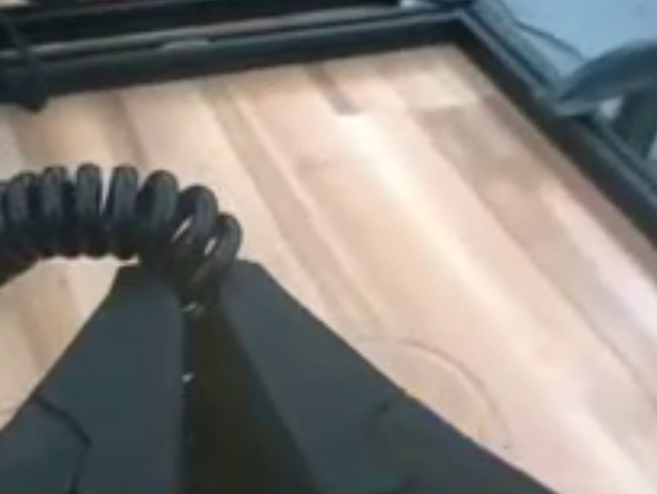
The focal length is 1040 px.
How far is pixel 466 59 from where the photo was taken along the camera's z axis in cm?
67.7

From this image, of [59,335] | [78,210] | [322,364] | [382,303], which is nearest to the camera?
[322,364]

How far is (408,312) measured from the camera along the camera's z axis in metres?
0.51

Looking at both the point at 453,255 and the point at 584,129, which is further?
the point at 584,129

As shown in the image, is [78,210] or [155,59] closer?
[78,210]

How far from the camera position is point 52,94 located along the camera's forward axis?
574mm

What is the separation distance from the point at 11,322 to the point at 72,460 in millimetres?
410

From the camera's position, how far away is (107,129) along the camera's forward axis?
56.4 centimetres

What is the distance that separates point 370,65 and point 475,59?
69 mm

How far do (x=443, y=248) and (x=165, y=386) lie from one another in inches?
18.66

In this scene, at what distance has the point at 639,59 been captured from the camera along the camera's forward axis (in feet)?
2.07

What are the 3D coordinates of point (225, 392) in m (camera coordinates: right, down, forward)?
(-0.008, 0.012, 0.084)

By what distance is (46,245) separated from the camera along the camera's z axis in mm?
124

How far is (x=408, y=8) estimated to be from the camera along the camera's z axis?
686 millimetres

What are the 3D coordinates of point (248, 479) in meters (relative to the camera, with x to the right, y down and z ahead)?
(-0.006, 0.017, 0.080)

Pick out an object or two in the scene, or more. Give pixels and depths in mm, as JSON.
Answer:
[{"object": "black spring keychain", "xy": [1, 232], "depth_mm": 125}]

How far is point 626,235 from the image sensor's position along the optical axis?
57.8cm
